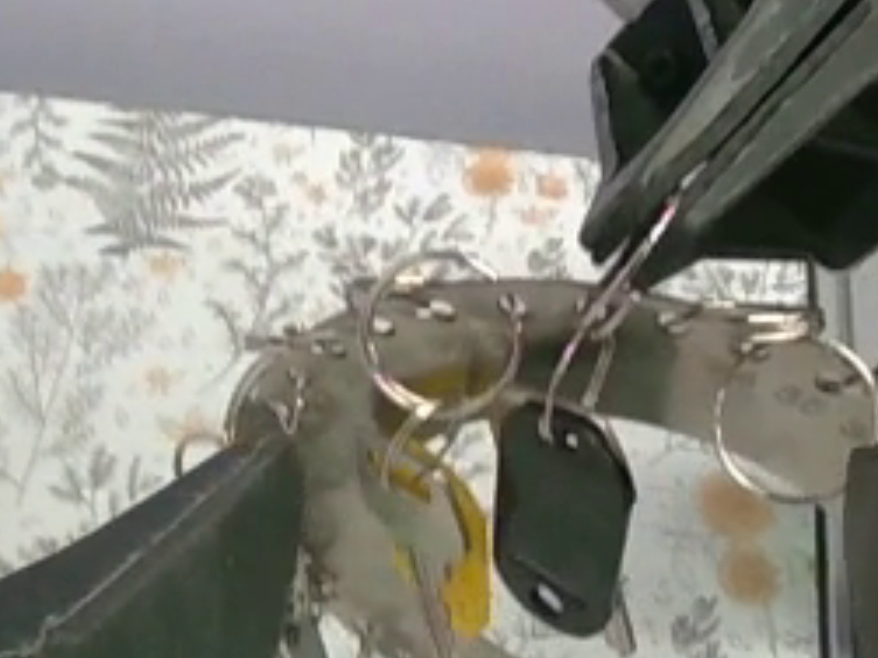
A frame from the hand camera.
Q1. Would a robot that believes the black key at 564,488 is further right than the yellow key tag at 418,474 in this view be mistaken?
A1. no

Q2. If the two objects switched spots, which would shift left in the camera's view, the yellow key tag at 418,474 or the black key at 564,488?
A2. the black key

